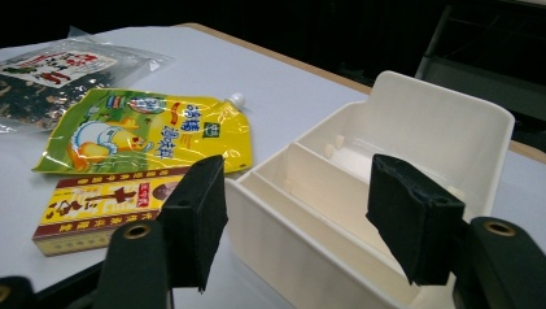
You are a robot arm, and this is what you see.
Let me know the depth of the pouch at 154,129. In m, please. Leave out the unit. -> 0.315
At what distance from the camera does the point at 419,53 appear? In m, please. Leave out the unit. -> 1.873
How far away from the viewer does the point at 64,217 sit? In m, please. Leave out the unit. -> 0.207
